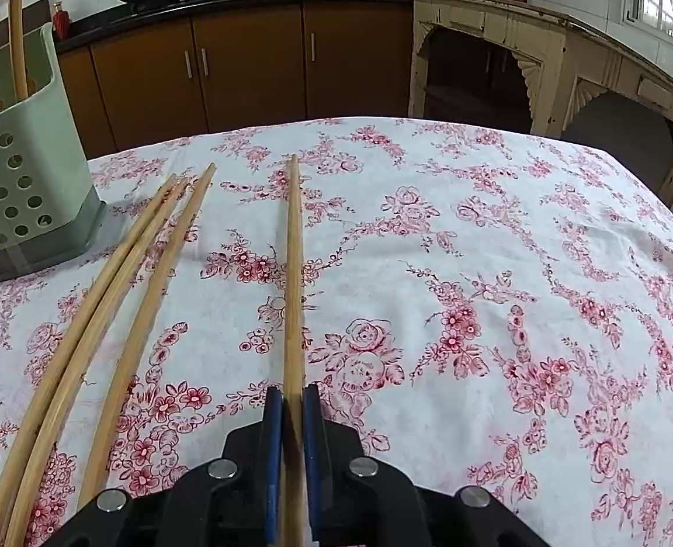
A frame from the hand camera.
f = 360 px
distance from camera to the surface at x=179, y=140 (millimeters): 298
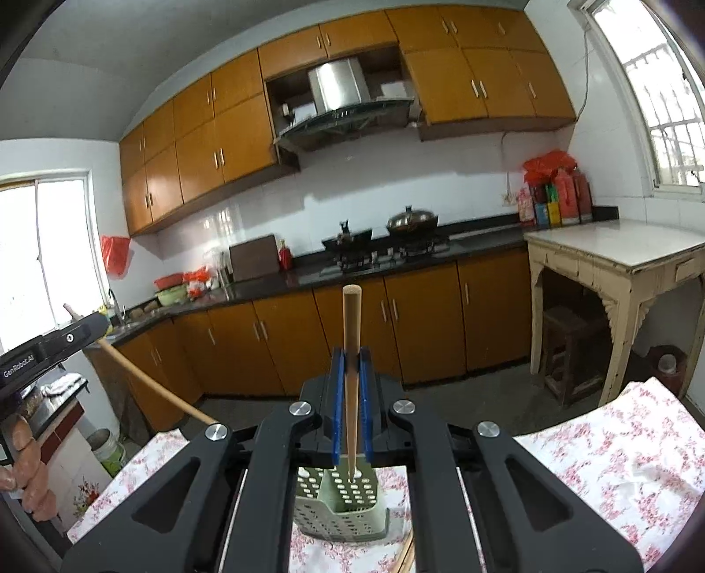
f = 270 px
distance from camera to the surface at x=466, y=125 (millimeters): 1373
